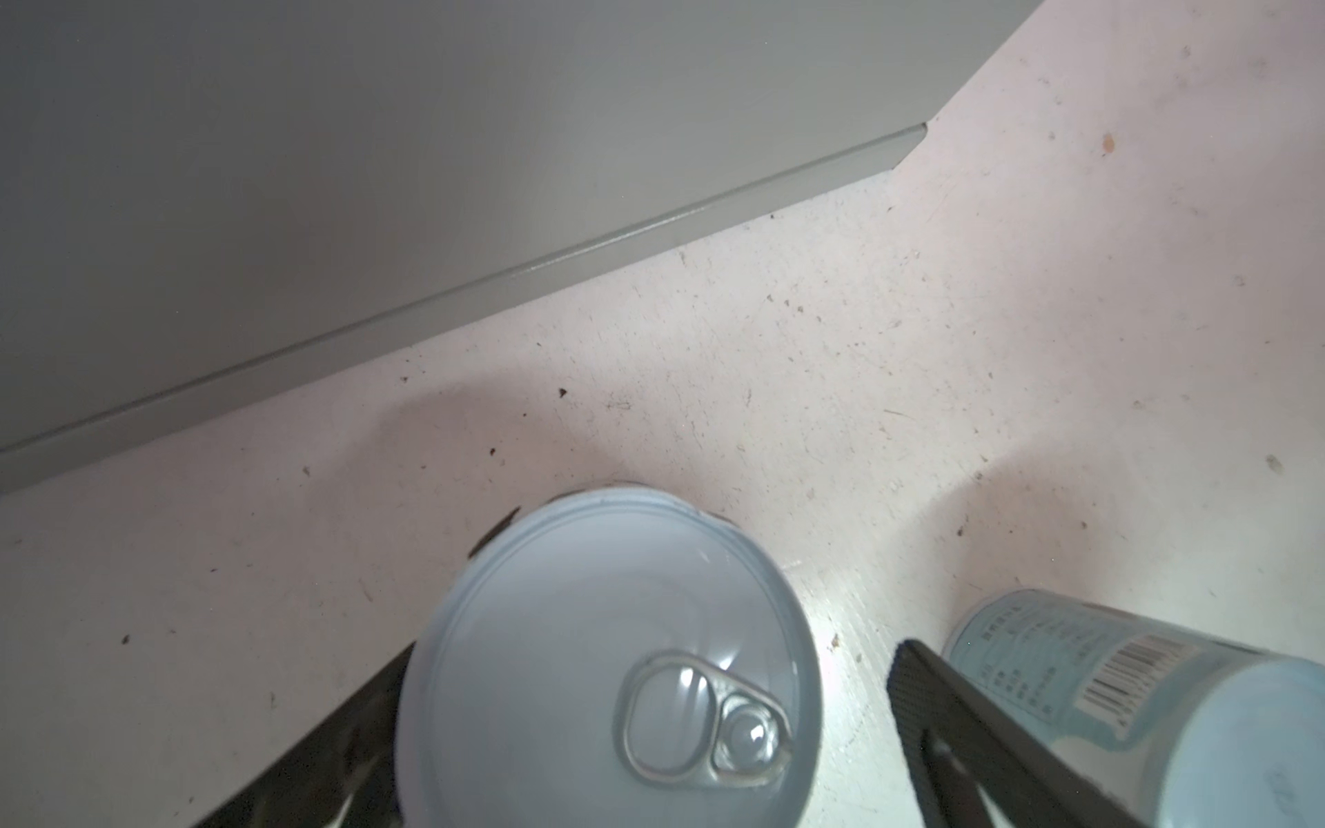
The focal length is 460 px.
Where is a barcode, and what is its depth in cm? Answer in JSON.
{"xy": [1115, 694], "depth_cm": 10.9}
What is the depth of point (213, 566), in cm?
12.9
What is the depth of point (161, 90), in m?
0.05
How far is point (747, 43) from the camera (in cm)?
8.5
